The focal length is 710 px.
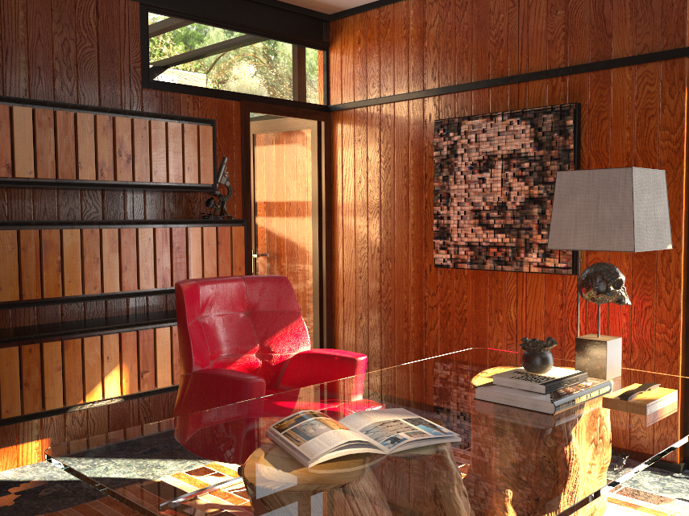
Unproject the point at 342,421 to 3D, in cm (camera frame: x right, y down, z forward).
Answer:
(-1, 46, 199)

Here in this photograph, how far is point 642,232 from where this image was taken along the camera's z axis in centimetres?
231

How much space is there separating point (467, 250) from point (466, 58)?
1.10 metres

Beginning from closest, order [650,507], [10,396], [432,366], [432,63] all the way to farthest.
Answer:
[432,366]
[650,507]
[10,396]
[432,63]

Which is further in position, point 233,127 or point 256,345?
point 233,127

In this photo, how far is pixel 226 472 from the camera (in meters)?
1.62

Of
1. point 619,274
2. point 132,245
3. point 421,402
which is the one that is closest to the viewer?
point 421,402

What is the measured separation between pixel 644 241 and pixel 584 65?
1.54m

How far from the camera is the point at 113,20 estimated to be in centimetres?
380

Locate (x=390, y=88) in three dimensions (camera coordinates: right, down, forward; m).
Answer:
(0.29, -1.07, 4.50)

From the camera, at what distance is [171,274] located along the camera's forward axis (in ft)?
12.3

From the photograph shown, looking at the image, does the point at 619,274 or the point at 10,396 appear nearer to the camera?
the point at 619,274

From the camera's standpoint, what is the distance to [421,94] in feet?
14.1

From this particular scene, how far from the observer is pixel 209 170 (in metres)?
3.87

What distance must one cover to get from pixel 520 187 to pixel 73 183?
2.24 m

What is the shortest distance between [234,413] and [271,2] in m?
3.14

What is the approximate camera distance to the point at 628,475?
1.58 meters

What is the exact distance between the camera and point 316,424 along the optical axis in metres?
1.83

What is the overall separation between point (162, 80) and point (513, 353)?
2.46 m

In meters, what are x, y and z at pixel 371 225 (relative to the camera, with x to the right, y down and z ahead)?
(0.18, -0.21, 4.67)

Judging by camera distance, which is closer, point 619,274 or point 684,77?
point 619,274

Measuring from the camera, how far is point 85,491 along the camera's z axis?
3.21m

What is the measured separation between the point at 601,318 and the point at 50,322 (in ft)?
9.07
